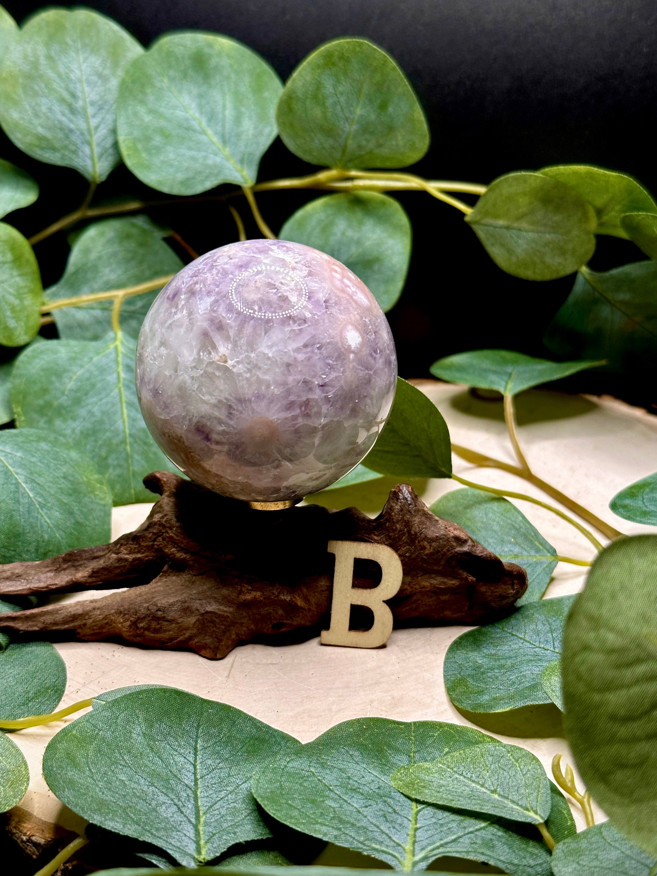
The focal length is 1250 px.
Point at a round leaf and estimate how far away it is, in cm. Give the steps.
Position in the image: (196, 113)
Opposite edges: (133, 171), (259, 57)
Apparent size = √((259 - 133)² + (171 - 57)²) = 170 px
Real size ≈ 5.3 cm
Depth = focal length · real size / apparent size = 1250 · 5.3 / 170 = 39.0 cm
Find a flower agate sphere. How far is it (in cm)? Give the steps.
Position in the image: (266, 370)
Opposite edges: (243, 242), (287, 498)
Apparent size = √((287 - 243)² + (498 - 242)²) = 260 px
Real size ≈ 5.8 cm
Depth = focal length · real size / apparent size = 1250 · 5.8 / 260 = 27.9 cm
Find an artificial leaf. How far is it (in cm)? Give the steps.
Position in the image: (166, 770)
Opposite edges: (45, 756), (293, 751)
Apparent size = √((293 - 45)² + (756 - 751)²) = 248 px
Real size ≈ 5.0 cm
Depth = focal length · real size / apparent size = 1250 · 5.0 / 248 = 25.2 cm
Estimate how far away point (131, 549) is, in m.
0.312
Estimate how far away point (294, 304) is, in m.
0.276
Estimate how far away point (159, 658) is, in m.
0.306
